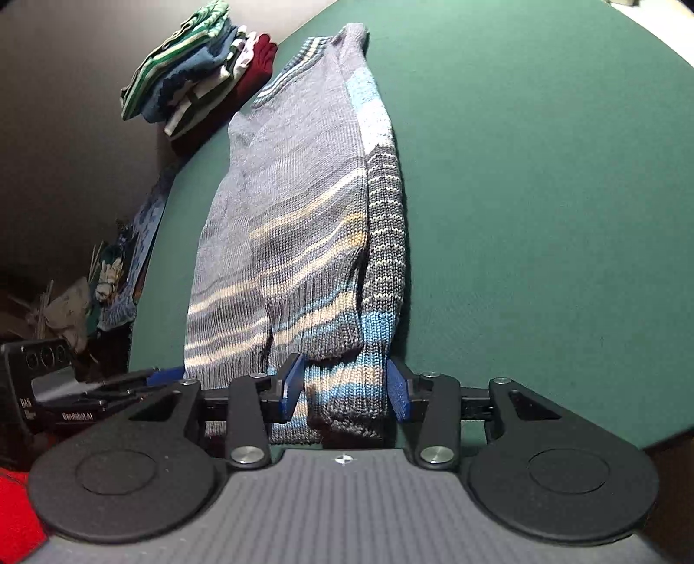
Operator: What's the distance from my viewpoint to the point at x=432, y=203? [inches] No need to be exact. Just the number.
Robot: 7
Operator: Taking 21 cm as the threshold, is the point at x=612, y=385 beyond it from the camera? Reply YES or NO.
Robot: NO
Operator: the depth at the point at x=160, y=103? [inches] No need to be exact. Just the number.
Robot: 19
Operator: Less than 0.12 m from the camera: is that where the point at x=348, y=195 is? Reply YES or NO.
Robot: NO
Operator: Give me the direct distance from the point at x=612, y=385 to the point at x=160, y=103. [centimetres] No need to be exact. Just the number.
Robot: 71
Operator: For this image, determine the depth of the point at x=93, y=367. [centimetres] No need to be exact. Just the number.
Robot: 103
